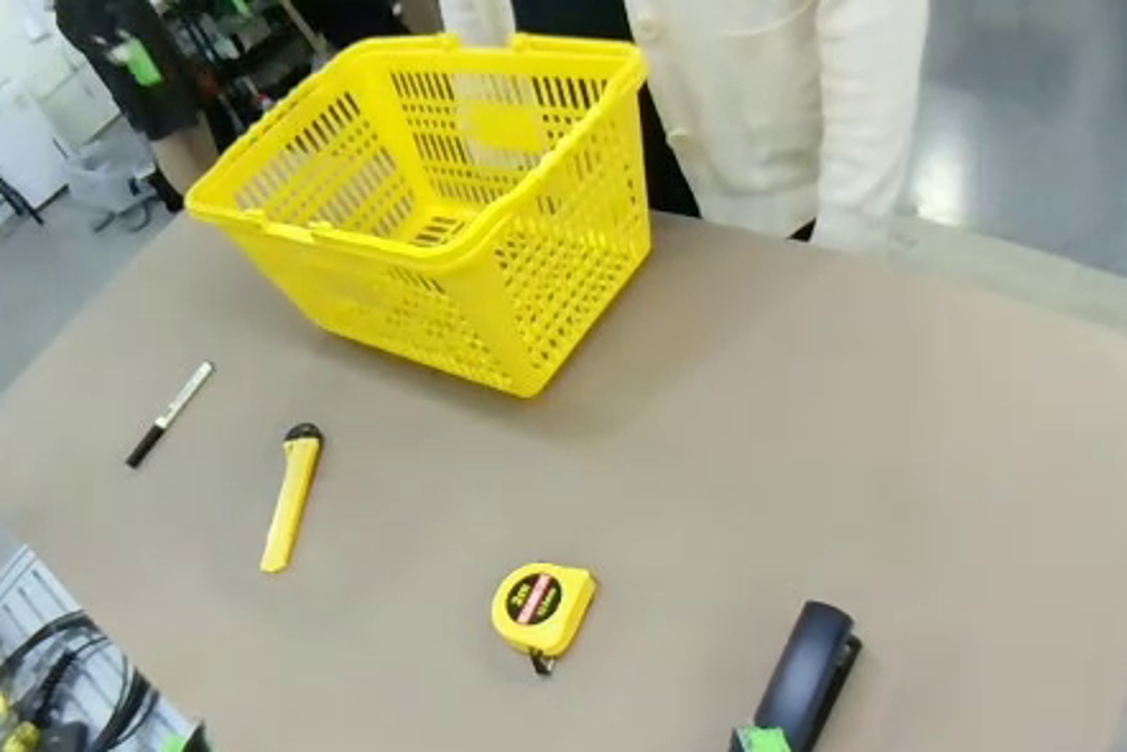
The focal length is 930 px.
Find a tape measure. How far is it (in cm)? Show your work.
Position in the image: (539, 607)
Opposite edges: (518, 648), (560, 566)
Span in pixels = √((560 - 518)² + (648 - 566)²) = 92 px
Physical span ≈ 5.9 cm
Depth = focal length × physical span / span in pixels = 930 × 5.9 / 92 = 59.6 cm
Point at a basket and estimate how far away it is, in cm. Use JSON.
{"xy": [442, 197], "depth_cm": 89.0}
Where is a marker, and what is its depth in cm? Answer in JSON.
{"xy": [197, 378], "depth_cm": 102.6}
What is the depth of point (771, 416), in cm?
62.8
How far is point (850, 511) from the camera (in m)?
0.558
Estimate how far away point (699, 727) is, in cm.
52.9
